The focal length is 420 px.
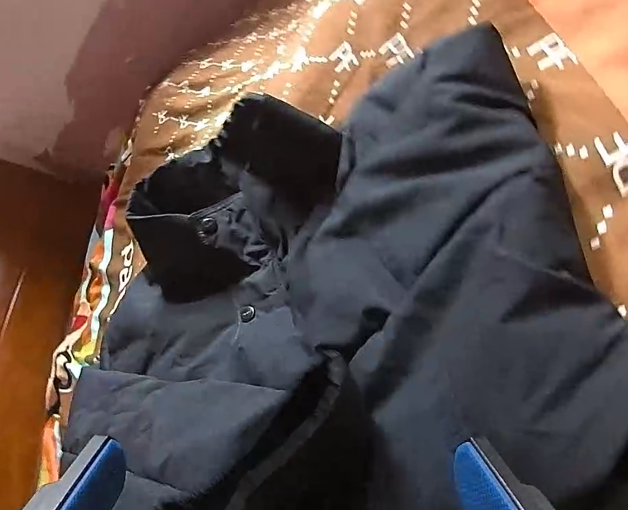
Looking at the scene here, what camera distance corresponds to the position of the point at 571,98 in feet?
0.640

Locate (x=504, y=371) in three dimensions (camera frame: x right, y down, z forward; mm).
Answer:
(68, 39, 135)

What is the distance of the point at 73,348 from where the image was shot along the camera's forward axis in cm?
77.2

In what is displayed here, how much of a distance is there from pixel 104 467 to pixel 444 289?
143 mm

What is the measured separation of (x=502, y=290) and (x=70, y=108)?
1.350 metres

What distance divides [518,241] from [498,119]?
75 mm

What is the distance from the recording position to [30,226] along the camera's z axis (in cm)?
109.0

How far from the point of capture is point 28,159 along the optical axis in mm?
1211

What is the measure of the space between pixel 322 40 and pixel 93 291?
69.1 cm

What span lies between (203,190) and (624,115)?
37.0cm

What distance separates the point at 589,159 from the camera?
0.178 metres

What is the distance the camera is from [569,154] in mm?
187

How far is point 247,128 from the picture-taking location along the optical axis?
1.200 feet

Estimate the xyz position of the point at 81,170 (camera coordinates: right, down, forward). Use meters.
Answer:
(-0.803, -0.324, 1.307)

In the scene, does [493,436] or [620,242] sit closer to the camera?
[493,436]

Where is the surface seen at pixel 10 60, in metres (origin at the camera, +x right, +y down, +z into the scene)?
(-0.862, -0.622, 0.910)

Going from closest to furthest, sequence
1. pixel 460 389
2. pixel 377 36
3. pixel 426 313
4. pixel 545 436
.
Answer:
pixel 545 436
pixel 460 389
pixel 426 313
pixel 377 36

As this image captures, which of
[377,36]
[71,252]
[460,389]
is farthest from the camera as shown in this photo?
[71,252]

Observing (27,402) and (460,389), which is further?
(27,402)

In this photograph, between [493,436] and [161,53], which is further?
[161,53]

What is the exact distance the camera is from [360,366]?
0.640 feet

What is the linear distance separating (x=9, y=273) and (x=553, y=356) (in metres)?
1.274

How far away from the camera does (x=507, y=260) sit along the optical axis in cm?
15.3
